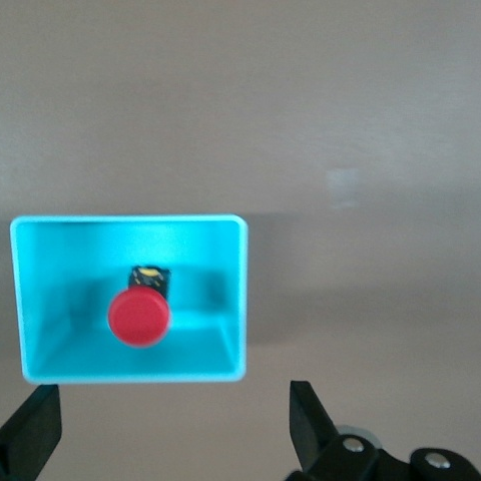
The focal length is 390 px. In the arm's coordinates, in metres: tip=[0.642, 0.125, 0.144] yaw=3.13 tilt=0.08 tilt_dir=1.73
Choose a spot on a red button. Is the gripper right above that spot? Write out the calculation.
Red button: pixel (139, 311)
Going straight down, the gripper lands at: (186, 291)
Offset right in the picture ≈ -0.026 m
Offset up in the picture ≈ 0.011 m (as if seen from straight overhead; perspective puts the point's pixel below the landing spot)
Picture right, in the arm's axes = (cos(yaw), sin(yaw)) = (cos(3.13), sin(3.13)) = (-1.000, 0.012)
Picture up, in the arm's axes = (-sin(yaw), cos(yaw)) = (-0.012, -1.000)
Move = offset right × picture right + offset up × picture up = -0.026 × (-1.000, 0.012) + 0.011 × (-0.012, -1.000) = (0.026, -0.011) m
Goal = tip + move = (0.642, 0.125) + (0.026, -0.011) = (0.668, 0.114) m
Distance to move = √(0.026² + (-0.011)²) = 0.028 m
Lined up (within 0.02 m)? 0.028 ≥ 0.02, so no
